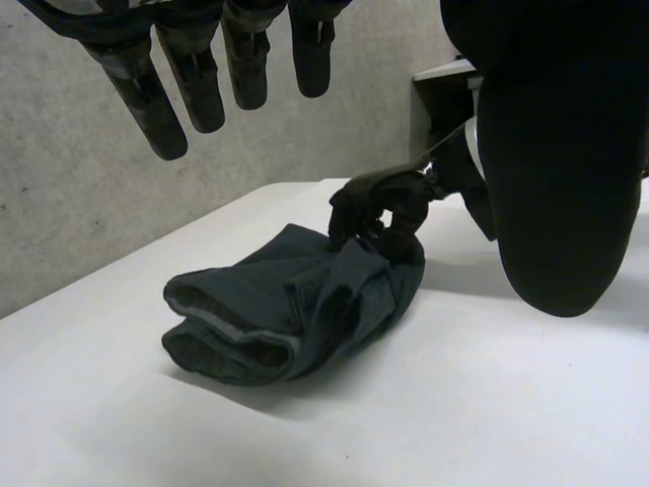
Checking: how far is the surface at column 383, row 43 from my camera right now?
about 1.485m
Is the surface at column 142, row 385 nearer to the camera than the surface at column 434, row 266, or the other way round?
the surface at column 142, row 385
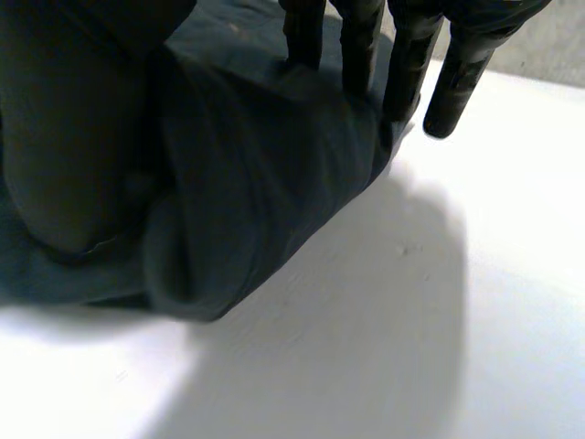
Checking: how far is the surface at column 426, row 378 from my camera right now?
about 0.102m
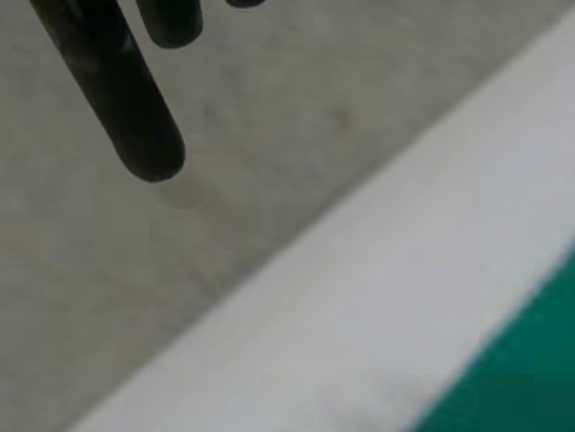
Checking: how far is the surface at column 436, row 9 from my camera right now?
about 0.764m
